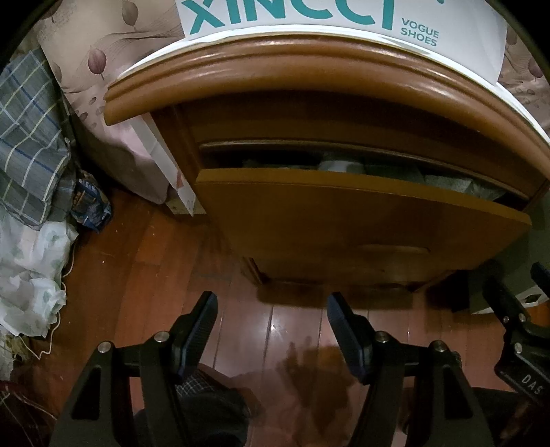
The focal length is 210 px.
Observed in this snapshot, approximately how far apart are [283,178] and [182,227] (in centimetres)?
54.0

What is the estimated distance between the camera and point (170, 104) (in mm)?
89

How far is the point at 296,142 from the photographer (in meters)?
0.142

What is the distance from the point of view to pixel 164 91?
8.1 cm

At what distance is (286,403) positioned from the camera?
36.5 centimetres

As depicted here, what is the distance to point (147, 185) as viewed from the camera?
0.520 meters

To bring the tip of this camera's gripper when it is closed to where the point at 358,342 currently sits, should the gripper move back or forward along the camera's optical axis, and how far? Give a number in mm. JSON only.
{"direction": "back", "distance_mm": 58}

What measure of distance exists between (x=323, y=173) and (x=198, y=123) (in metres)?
0.100

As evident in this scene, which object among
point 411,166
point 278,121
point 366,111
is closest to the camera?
point 366,111

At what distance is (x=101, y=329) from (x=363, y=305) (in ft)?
2.559

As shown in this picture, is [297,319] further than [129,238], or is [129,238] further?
[129,238]

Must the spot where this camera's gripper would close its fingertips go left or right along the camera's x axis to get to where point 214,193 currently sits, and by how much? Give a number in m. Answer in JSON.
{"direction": "left", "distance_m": 0.045}

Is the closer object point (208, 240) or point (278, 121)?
point (278, 121)

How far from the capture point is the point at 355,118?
4.52 inches

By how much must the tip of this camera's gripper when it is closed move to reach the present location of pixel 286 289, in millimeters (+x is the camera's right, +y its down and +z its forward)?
(37, 88, 361)

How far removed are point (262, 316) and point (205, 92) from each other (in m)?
0.461

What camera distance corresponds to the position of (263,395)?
0.379m

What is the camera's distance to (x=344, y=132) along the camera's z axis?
12.7 cm

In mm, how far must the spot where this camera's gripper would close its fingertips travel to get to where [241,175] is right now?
85

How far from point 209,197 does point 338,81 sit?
13.2cm

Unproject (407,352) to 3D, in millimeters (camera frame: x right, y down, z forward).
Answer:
(56, 47, 64)

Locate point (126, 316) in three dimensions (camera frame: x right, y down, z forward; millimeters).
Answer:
(-430, 234, 489)

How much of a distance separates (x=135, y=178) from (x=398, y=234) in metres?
0.671

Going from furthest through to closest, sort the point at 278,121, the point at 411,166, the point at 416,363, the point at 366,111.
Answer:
the point at 411,166
the point at 278,121
the point at 366,111
the point at 416,363

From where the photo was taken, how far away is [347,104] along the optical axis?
4.18 inches

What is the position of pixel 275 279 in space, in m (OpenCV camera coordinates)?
(0.011, 0.100, 0.500)
